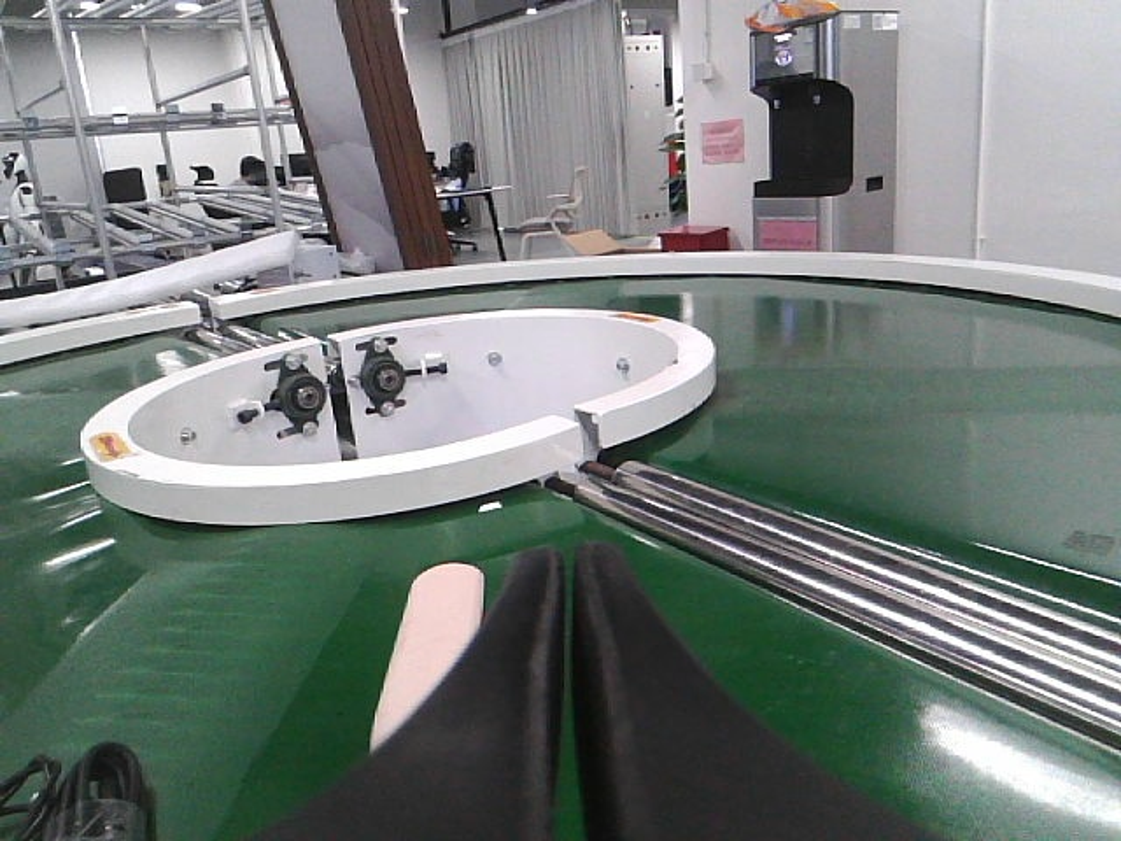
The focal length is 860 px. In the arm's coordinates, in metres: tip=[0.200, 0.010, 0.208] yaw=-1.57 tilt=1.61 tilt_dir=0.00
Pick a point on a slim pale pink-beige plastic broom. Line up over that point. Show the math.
Slim pale pink-beige plastic broom: pixel (428, 656)
Spot straight below the gripper: (562, 605)
Gap right in the picture: about -0.067 m
Gap up in the picture: about 0.208 m (measured in the arm's xy plane; from this camera angle, the point appears below the landing spot)
Picture right, in the arm's axes = (cos(yaw), sin(yaw)) = (cos(-1.57), sin(-1.57)) = (0.001, -1.000)
Picture up, in the arm's axes = (-sin(yaw), cos(yaw)) = (1.000, 0.001)
Move = gap right * picture right + gap up * picture up = -0.067 * (0.001, -1.000) + 0.208 * (1.000, 0.001) = (0.208, 0.067) m
New position = tip + move = (0.200, 0.010) + (0.208, 0.067) = (0.408, 0.077) m
Length of the move = sqrt(0.208^2 + 0.067^2) = 0.219 m
Lined up to begin with (within 0.02 m)? 0.219 >= 0.02, so no
